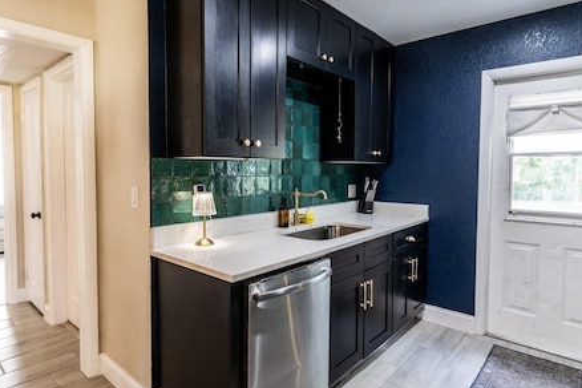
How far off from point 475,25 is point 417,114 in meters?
0.81

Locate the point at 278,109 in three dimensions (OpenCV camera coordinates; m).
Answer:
(-0.09, -0.53, 2.17)

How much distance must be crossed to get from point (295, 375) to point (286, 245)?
2.23ft

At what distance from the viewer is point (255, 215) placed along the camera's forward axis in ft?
8.47

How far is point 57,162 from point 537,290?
4011 mm

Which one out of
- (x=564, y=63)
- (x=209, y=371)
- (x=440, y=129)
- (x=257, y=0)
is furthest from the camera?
(x=440, y=129)

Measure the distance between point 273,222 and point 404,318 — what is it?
4.32ft

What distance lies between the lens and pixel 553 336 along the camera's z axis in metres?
2.80

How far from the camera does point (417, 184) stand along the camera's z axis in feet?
10.9

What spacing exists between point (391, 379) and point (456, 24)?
2716 mm

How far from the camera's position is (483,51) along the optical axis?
2935mm

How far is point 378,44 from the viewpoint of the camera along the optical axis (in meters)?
3.12

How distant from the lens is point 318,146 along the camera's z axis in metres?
3.17

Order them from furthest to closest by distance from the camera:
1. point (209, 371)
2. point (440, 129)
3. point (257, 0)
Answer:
point (440, 129), point (257, 0), point (209, 371)

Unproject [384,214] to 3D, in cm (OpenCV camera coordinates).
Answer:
(90, 20, 350)

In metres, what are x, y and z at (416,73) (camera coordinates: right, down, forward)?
(1.13, -1.10, 3.28)

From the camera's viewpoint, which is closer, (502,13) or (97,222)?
(97,222)

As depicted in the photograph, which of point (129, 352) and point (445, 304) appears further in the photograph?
point (445, 304)

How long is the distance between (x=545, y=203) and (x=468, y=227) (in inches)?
21.8

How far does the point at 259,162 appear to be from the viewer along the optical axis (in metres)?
2.64

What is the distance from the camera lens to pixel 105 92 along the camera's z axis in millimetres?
2068

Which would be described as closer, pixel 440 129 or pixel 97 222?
pixel 97 222

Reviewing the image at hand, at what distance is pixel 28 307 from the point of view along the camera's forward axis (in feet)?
10.9
